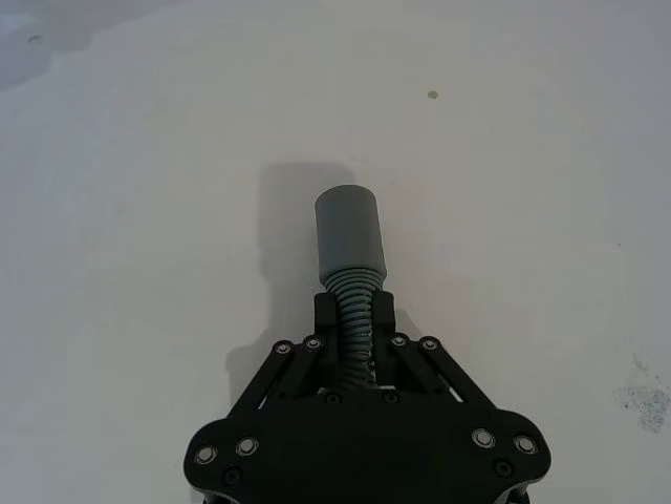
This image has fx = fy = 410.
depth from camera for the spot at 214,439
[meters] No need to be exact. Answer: About 0.10 m.
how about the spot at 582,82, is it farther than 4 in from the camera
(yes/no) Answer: Yes.
